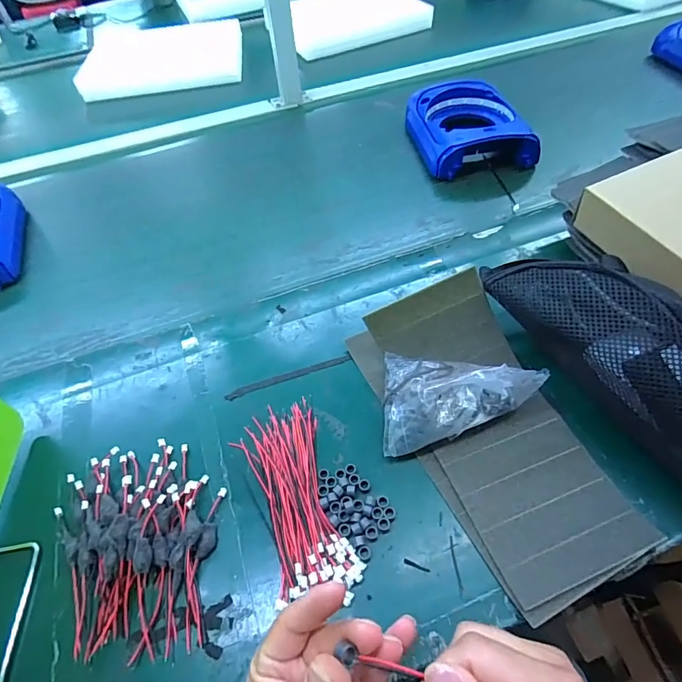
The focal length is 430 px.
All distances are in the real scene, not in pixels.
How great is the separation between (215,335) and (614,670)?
87.8cm

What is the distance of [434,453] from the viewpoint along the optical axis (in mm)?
385

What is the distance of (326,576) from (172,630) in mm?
122

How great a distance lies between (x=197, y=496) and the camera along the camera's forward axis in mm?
381

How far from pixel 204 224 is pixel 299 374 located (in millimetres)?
320

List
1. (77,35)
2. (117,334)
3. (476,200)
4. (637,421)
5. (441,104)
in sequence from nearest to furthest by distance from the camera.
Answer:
(637,421), (117,334), (476,200), (441,104), (77,35)

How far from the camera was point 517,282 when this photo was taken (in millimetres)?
402

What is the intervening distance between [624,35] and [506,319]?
0.846 meters

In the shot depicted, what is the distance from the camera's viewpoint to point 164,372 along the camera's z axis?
18.66 inches

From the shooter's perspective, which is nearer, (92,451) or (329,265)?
(92,451)

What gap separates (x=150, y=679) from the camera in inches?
11.91

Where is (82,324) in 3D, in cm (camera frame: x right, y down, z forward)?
(-32.2, -2.0, 53.1)

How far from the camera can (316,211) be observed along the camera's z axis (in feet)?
2.125

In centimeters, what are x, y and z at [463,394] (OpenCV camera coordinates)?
(10.6, 4.6, 36.9)

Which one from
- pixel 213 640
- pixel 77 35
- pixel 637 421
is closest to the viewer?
pixel 213 640

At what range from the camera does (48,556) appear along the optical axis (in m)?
0.359

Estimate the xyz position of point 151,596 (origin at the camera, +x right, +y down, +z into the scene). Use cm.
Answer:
(-14.8, 19.9, 33.2)

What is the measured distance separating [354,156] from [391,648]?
0.683m

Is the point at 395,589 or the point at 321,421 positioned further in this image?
the point at 321,421

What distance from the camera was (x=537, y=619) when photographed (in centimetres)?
29.9

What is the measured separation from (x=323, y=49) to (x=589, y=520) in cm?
106.9

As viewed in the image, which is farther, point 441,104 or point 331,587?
point 441,104

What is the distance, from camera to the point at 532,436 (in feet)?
1.263
